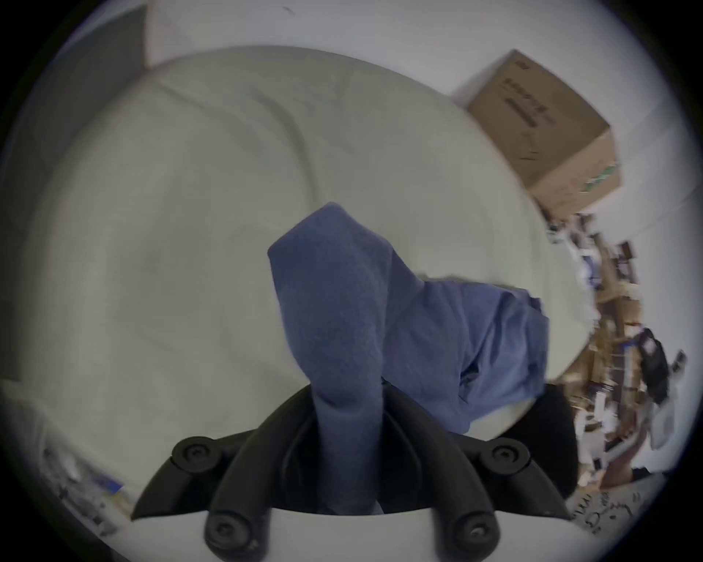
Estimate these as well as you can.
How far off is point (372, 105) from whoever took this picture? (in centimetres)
Looks like 35.8 centimetres.
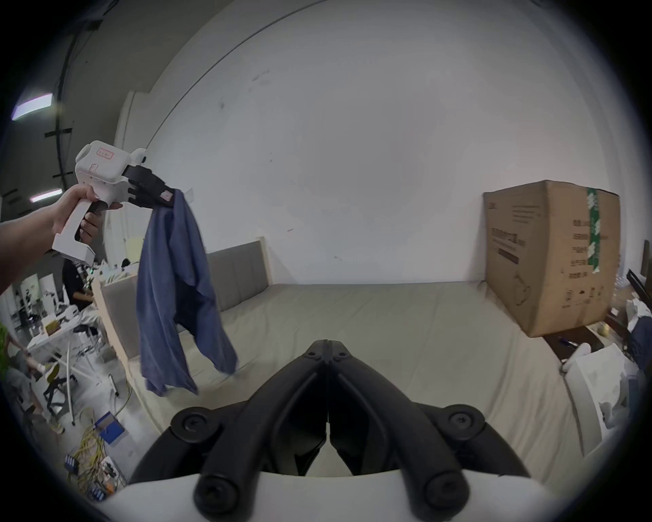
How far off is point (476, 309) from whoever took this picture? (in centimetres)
Looks like 63.3 centimetres.
